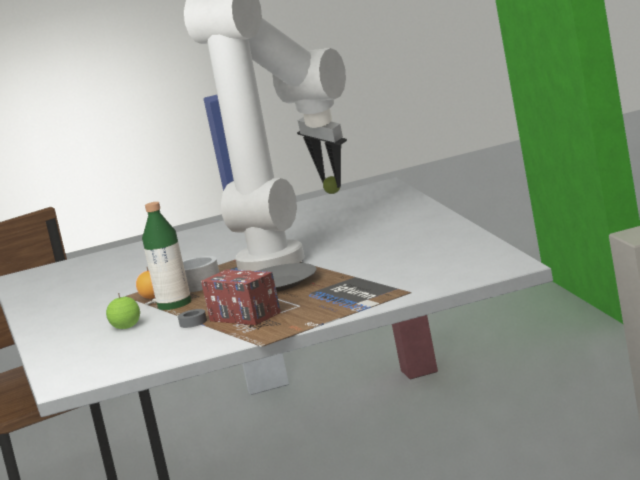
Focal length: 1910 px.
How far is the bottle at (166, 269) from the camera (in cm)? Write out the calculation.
Physical size ≈ 21.9 cm
Edge pixels: (151, 202), (175, 308)
Size in pixels = sqrt((175 - 151)^2 + (308 - 202)^2) = 109 px
Depth = focal length * physical size / size in pixels = 1910 * 21.9 / 109 = 383.8 cm
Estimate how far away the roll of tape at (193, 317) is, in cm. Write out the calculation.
Physical size ≈ 5.0 cm
Edge pixels: (179, 320), (205, 315)
Size in pixels = sqrt((205 - 179)^2 + (320 - 315)^2) = 26 px
Depth = focal length * physical size / size in pixels = 1910 * 5.0 / 26 = 367.3 cm
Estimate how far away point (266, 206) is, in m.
3.908
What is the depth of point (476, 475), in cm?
494.7
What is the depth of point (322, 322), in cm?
353.8
